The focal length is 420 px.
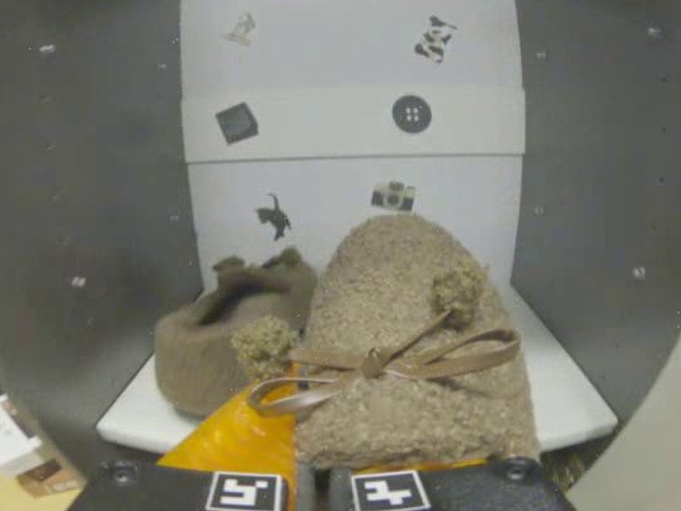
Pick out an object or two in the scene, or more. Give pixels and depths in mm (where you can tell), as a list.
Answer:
- open shoe cabinet (45,118): 186 mm
- fuzzy tan shoe (409,347)
- white shelf (566,398): 259 mm

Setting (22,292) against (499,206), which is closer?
(22,292)

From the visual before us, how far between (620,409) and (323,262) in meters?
0.337

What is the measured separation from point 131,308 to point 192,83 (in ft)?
0.866

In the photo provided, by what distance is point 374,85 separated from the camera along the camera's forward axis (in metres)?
0.376

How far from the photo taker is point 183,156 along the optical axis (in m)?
0.399

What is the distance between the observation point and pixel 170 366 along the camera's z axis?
0.238 meters

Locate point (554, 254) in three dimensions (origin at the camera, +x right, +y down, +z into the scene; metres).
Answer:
(0.197, 0.004, 0.348)

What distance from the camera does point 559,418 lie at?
240mm

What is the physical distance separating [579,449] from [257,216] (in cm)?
39.4

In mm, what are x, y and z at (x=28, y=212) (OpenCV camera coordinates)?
(-171, -22, 182)

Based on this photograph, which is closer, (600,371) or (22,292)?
(22,292)

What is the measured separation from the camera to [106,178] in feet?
0.859

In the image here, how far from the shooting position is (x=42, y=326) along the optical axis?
0.634 ft

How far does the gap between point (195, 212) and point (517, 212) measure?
353 mm

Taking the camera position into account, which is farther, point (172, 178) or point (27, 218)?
point (172, 178)

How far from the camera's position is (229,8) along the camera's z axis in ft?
1.127

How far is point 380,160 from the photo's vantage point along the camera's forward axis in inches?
16.01
